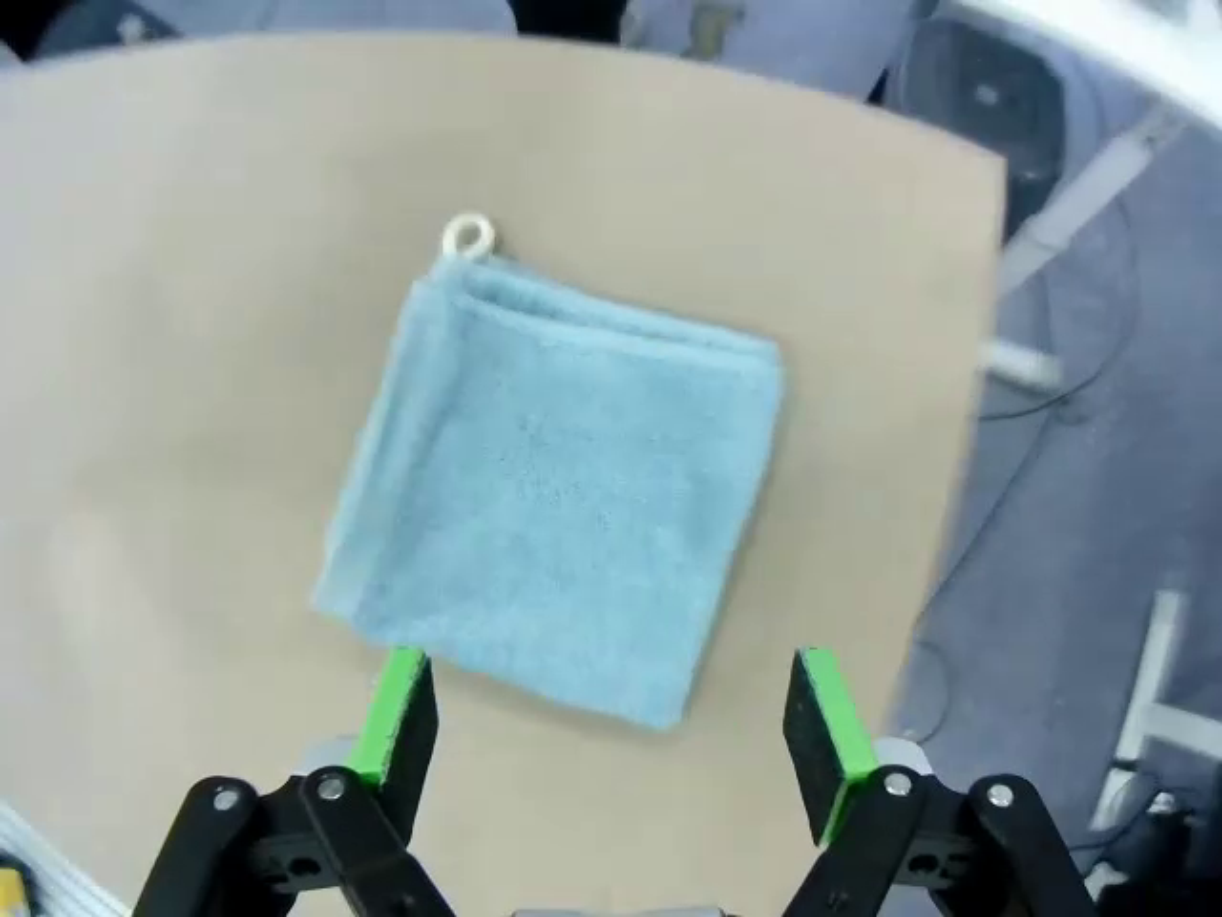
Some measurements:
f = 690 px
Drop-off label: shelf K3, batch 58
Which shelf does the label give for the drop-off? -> The label gives shelf K3.
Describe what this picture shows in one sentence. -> A folded light blue cloth with a small white ring at one corner lies on a tan table, with the black and green jaws of an open gripper in front of it.
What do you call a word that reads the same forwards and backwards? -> A palindrome
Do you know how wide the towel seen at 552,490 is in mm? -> 162 mm.
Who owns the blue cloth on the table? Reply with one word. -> Unknown
